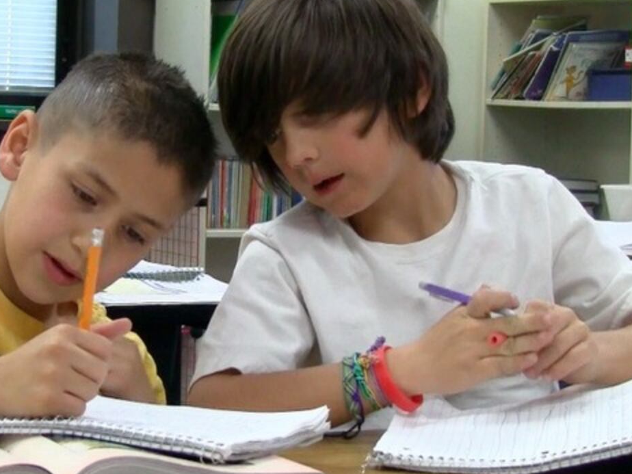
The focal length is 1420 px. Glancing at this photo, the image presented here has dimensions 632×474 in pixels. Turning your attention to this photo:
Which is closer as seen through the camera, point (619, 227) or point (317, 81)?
point (317, 81)

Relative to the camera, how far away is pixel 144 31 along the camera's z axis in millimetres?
4729

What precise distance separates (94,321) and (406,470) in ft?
1.37

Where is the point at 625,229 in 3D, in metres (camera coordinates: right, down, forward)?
(0.71, -0.02, 3.30)

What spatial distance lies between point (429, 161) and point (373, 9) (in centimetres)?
18

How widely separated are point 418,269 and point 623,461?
0.39 metres

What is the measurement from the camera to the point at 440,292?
118cm

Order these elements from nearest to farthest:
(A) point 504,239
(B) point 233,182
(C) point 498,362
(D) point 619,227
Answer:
1. (C) point 498,362
2. (A) point 504,239
3. (D) point 619,227
4. (B) point 233,182

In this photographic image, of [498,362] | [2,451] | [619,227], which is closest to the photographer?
[2,451]

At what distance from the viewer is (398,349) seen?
4.01ft

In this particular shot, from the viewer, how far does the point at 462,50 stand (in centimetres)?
498

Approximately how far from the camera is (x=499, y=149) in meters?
4.97

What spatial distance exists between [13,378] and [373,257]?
53cm

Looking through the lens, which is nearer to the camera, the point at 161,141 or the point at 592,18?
the point at 161,141

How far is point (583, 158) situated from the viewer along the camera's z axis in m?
4.93

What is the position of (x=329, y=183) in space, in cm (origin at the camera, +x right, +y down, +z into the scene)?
(1, -5, 132)

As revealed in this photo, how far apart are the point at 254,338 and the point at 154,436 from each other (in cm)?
43

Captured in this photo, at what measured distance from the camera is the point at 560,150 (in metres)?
5.02

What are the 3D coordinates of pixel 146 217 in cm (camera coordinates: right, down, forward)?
(-14, -2, 118)

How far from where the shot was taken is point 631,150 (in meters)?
4.44

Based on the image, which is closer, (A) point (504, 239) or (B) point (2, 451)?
(B) point (2, 451)

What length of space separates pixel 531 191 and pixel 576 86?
3209 mm

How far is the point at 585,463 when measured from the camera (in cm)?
102
